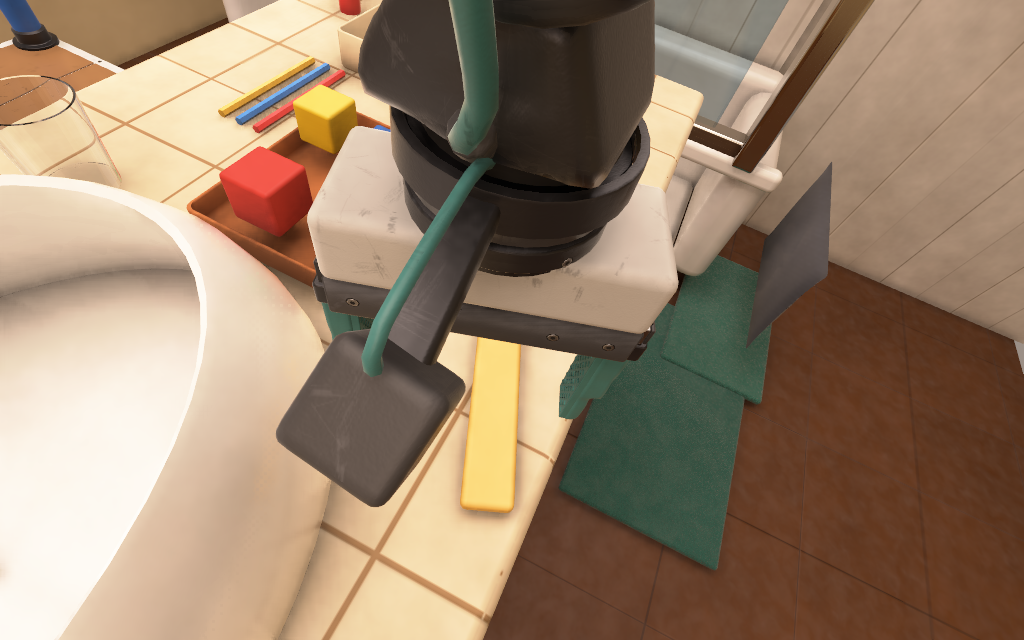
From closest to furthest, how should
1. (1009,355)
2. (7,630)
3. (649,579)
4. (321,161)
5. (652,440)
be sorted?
1. (7,630)
2. (321,161)
3. (649,579)
4. (652,440)
5. (1009,355)

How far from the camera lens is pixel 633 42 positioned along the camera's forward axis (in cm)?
10.4

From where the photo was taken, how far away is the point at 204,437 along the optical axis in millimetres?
219

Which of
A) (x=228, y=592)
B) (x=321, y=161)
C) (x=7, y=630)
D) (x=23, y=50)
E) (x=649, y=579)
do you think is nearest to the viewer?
(x=228, y=592)

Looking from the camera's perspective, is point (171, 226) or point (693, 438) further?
point (693, 438)

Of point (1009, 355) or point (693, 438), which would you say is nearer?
point (693, 438)

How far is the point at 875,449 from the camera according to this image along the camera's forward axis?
59.59 inches

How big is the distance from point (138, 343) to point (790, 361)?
182.6 centimetres

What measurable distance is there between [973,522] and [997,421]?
0.477 m

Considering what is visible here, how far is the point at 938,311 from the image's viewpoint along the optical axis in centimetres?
195.1

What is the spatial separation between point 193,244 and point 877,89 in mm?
1994

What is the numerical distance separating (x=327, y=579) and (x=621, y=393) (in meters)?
1.226

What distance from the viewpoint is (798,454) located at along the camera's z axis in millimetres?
1456

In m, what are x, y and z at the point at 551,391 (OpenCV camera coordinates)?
(0.035, 0.063, 0.416)

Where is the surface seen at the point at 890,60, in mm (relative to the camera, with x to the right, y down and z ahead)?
(1181, -810, 1465)

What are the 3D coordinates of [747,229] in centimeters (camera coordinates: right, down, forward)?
(102.7, -39.5, 204.8)

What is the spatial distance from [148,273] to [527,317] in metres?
0.396

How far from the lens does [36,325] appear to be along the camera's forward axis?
357mm

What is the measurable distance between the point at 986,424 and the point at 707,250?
1.204 metres

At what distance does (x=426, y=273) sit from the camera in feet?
0.324

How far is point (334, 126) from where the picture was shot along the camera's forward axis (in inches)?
18.66

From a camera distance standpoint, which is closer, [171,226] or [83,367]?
[171,226]

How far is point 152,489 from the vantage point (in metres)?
0.195
